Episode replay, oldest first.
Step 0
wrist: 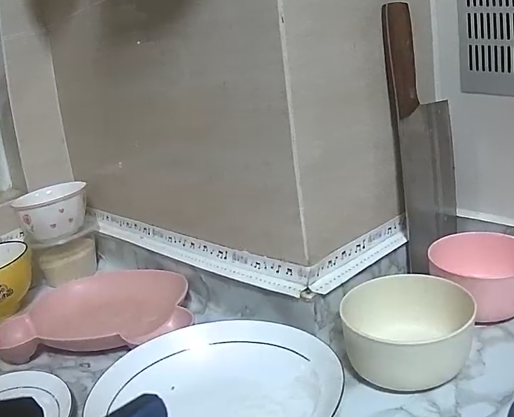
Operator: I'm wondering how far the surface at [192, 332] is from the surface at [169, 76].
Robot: approximately 25.8 cm
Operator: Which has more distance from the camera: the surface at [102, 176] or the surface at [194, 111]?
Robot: the surface at [102, 176]
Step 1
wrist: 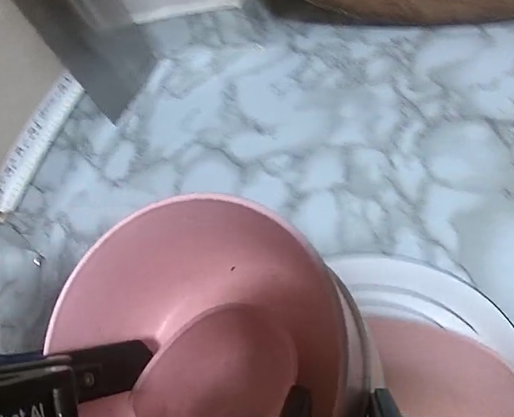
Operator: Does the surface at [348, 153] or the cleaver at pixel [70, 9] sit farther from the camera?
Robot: the cleaver at pixel [70, 9]
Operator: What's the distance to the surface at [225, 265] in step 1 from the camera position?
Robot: approximately 18.3 cm
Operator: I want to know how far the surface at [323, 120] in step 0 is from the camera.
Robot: approximately 45.2 cm
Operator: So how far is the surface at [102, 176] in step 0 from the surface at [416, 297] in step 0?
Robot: approximately 46.7 cm
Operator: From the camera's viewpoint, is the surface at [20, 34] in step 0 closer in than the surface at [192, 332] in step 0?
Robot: no
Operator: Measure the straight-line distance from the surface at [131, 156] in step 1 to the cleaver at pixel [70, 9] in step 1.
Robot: approximately 15.8 cm
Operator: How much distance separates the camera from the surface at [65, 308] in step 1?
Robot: approximately 16.9 cm
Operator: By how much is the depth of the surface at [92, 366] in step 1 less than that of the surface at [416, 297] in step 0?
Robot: 29.6 cm
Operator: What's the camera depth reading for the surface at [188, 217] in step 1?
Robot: approximately 17.2 cm
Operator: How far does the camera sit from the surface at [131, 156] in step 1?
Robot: approximately 48.5 cm
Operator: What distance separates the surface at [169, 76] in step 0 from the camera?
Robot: approximately 52.9 cm
